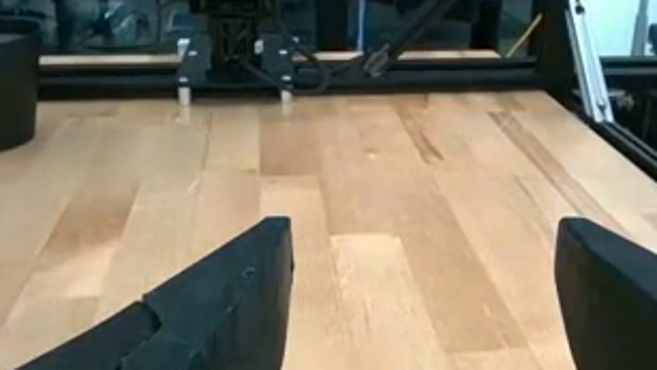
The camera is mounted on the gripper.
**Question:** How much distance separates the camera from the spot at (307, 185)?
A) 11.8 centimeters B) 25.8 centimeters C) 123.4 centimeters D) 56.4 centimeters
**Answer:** D

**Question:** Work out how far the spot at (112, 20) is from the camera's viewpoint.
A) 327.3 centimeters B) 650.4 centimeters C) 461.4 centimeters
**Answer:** A

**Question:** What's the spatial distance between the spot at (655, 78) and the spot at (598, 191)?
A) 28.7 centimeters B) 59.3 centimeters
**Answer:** A

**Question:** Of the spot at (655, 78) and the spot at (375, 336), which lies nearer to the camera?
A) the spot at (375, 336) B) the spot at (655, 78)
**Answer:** A

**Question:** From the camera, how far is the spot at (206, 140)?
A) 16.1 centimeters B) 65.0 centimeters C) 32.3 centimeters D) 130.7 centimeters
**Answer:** B

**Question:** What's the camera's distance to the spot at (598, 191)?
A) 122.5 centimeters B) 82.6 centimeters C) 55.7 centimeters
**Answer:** C

